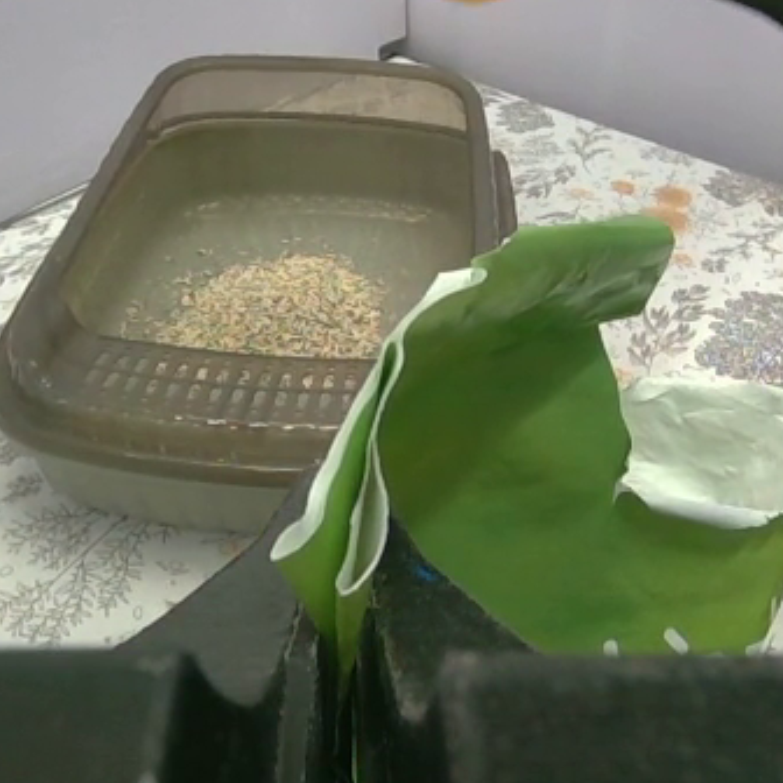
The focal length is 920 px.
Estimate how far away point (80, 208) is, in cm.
51.4
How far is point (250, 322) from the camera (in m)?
0.58
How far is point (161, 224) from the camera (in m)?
0.65
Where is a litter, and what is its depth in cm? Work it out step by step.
Location: (280, 306)
Edges: (180, 305), (381, 305)
Apparent span = 381 − 180 = 201 px
Real span ≈ 13.1 cm
Distance = focal length × real span ÷ apparent span = 920 × 13.1 ÷ 201 = 60.0 cm
